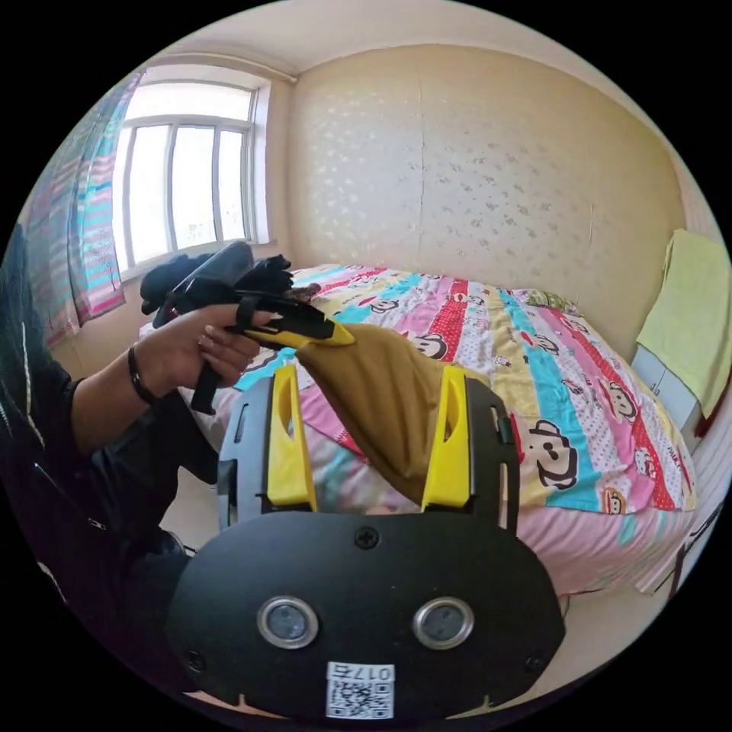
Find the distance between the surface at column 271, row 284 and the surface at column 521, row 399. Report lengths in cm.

Looks like 86.5 centimeters.

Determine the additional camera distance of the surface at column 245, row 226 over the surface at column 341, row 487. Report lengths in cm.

Roughly 138.7 centimeters farther from the camera.

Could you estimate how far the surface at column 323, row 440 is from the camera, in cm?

Maybe 32.0 centimeters.

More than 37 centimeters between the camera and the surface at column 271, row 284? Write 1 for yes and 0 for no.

1

